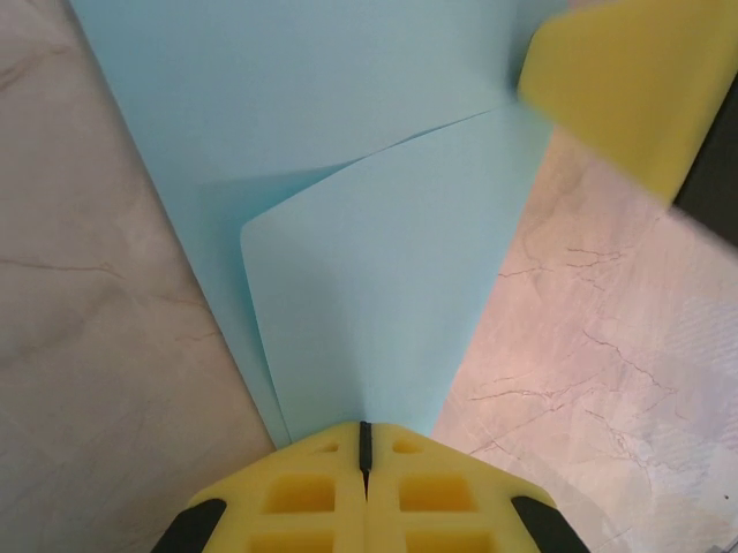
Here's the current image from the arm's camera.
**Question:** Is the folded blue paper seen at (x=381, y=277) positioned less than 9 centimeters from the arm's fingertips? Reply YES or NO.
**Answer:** YES

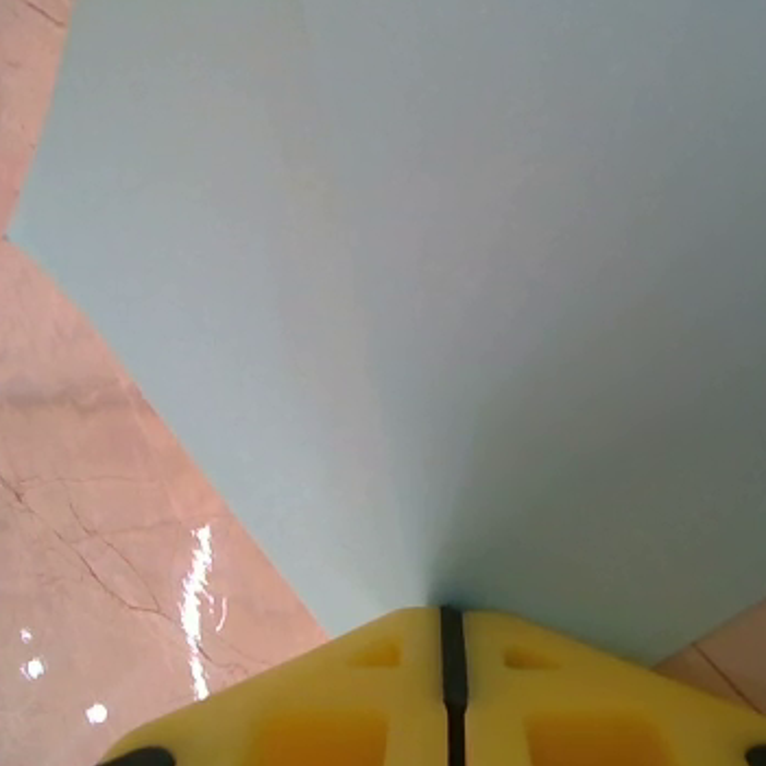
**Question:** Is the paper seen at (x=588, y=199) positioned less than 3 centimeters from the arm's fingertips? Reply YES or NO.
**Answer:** NO

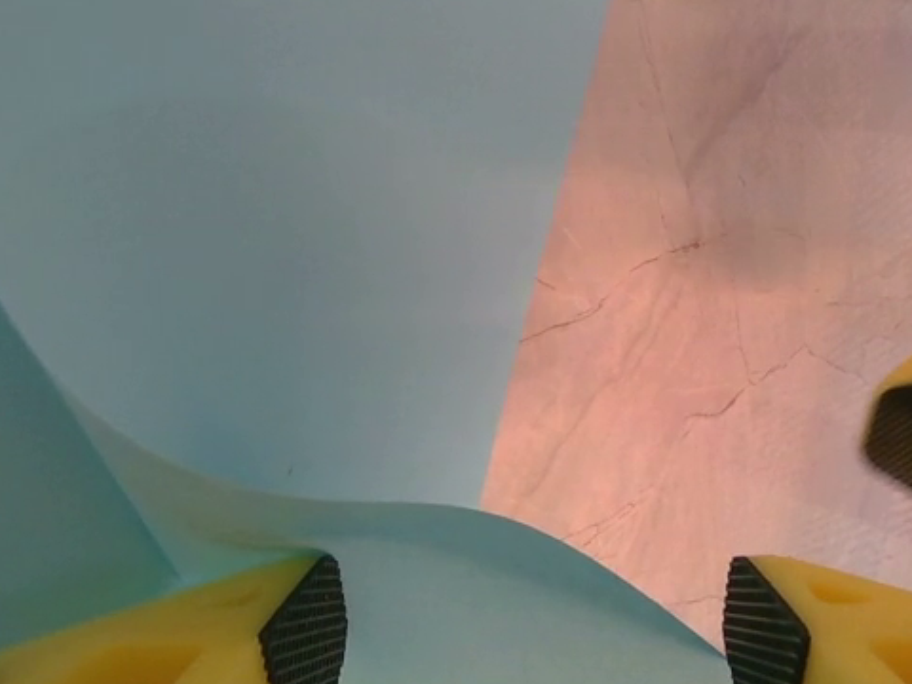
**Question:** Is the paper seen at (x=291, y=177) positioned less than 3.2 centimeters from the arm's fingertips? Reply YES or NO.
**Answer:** NO

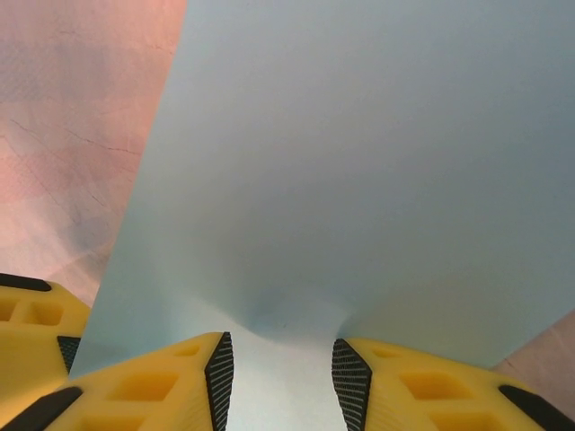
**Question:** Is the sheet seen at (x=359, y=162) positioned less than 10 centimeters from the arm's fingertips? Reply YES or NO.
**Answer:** YES

